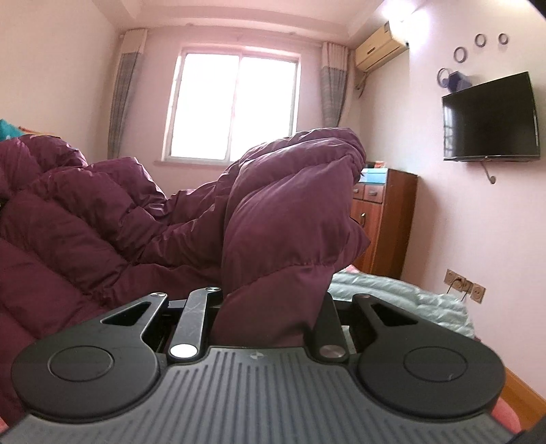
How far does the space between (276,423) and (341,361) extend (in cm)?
2.6

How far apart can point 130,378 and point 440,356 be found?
0.255 ft

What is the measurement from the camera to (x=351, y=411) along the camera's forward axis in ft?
0.136

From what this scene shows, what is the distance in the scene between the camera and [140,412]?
3.7 cm

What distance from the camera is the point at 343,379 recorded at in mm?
51

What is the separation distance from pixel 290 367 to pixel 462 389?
0.044 metres

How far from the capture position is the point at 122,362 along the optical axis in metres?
0.049

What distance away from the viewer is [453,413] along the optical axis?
1.28 inches

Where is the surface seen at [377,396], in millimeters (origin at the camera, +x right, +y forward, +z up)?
(23, 44, -36)

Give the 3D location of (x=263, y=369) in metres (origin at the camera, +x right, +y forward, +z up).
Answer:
(-0.002, 0.055, -0.033)

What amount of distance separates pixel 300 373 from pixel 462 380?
4.1 cm

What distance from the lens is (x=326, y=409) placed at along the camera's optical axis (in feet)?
0.139

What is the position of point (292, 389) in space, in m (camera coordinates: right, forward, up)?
(0.004, 0.049, -0.035)

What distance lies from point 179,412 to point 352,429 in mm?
35

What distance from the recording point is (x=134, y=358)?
5.2 centimetres

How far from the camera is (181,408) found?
41 mm

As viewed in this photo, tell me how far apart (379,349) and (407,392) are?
0.017 m

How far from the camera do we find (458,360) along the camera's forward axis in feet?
0.156
